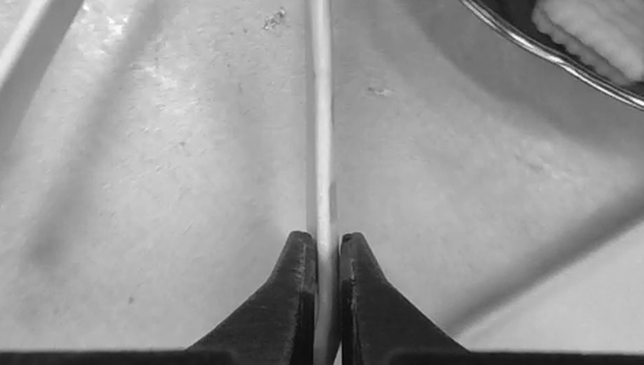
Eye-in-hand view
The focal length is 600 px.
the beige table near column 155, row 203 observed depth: 174 mm
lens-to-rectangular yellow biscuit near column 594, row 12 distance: 155 mm
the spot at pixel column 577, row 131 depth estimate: 187 mm
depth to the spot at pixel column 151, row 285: 174 mm
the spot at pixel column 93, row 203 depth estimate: 173 mm
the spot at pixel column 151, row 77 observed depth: 174 mm
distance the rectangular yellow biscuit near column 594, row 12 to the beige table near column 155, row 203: 132 mm
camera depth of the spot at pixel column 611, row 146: 188 mm
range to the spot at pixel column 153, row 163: 174 mm
